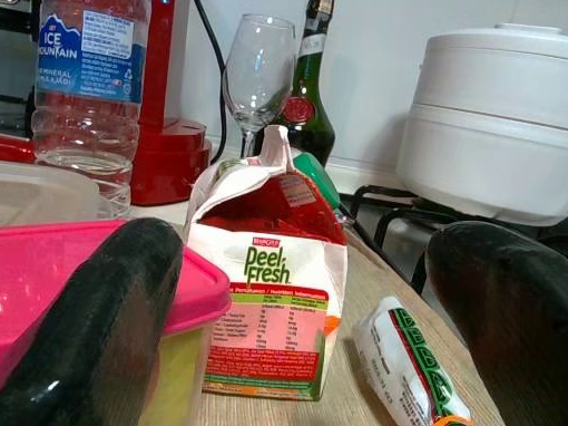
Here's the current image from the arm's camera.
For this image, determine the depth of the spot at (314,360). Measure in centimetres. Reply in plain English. The camera sees the spot at (314,360) at a depth of 17.8 cm.
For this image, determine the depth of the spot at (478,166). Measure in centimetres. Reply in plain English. The camera sees the spot at (478,166) at a depth of 42.0 cm.
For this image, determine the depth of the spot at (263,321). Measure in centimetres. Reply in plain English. The camera sees the spot at (263,321) at a depth of 17.2 cm.
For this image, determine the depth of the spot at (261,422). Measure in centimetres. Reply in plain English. The camera sees the spot at (261,422) at a depth of 16.8 cm.
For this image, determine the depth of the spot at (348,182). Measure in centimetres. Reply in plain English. The camera sees the spot at (348,182) at a depth of 62.1 cm.
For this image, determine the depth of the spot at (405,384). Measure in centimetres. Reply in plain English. The camera sees the spot at (405,384) at a depth of 16.9 cm.
